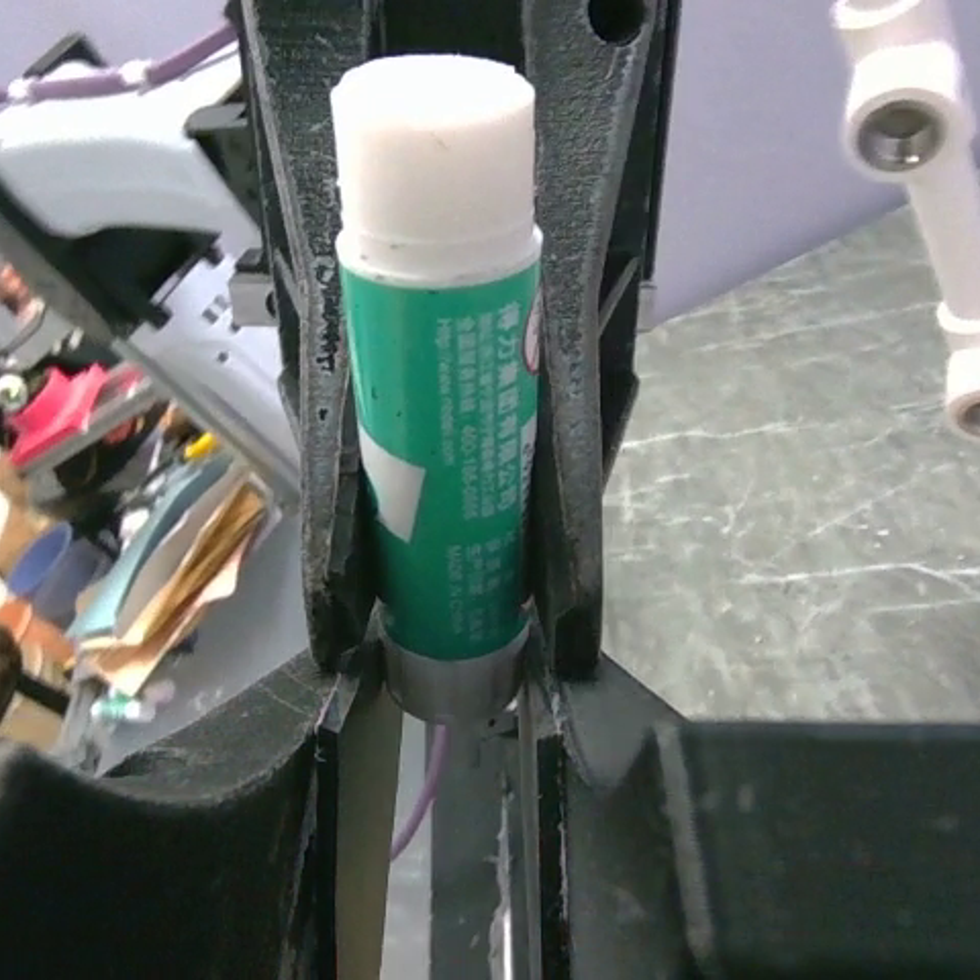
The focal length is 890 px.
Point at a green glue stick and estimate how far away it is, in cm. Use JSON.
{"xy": [433, 111], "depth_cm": 7.2}
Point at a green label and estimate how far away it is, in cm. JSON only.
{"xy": [439, 341], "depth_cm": 8.1}
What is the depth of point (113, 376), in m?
1.440
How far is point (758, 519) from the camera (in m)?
0.611
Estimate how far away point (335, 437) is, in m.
0.099
